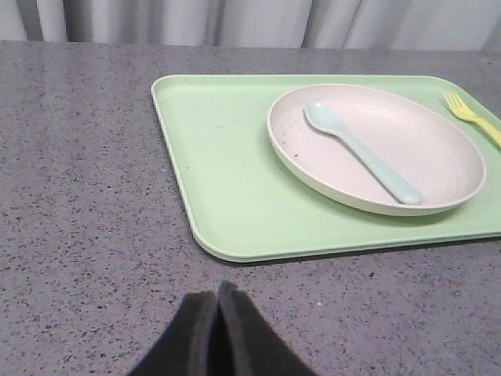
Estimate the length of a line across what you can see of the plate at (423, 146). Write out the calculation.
Physical span: about 19.3 cm
Edge pixels: (267, 118), (484, 183)
Apparent span = sqrt((484 - 267)^2 + (183 - 118)^2) = 227 px
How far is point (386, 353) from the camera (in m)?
0.303
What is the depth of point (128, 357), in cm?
28.0
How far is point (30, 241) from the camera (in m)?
0.336
